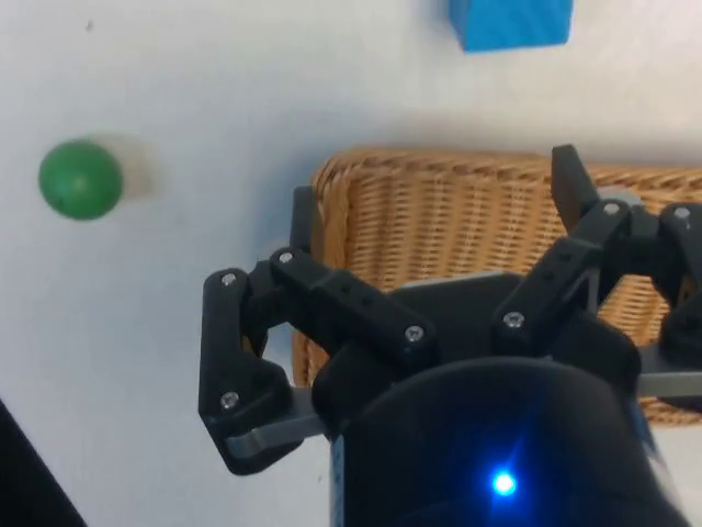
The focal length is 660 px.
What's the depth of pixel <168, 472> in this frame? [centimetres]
About 58.2 cm
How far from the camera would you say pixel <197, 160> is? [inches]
About 15.7 in
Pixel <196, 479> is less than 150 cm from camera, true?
Yes
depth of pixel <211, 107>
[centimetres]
About 37.8 cm
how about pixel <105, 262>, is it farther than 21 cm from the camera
Yes
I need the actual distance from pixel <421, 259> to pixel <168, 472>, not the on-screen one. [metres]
About 0.313 m
